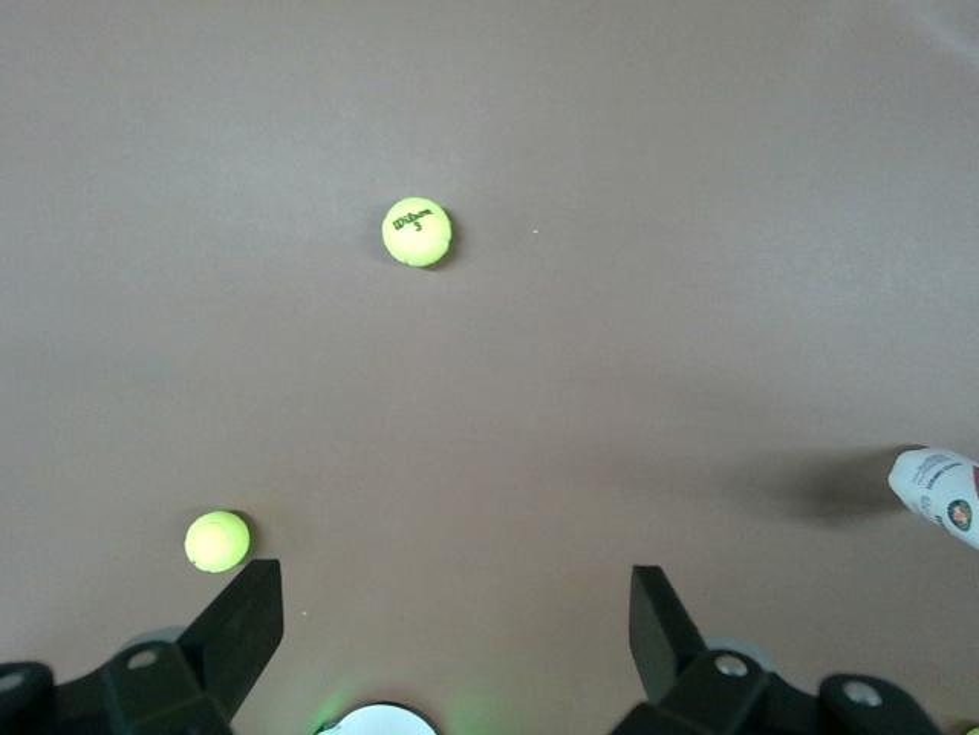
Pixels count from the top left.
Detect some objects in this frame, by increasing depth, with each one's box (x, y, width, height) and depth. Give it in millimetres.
1. yellow tennis ball: [382, 198, 69, 68]; 585 mm
2. yellow tennis ball: [185, 511, 64, 62]; 662 mm

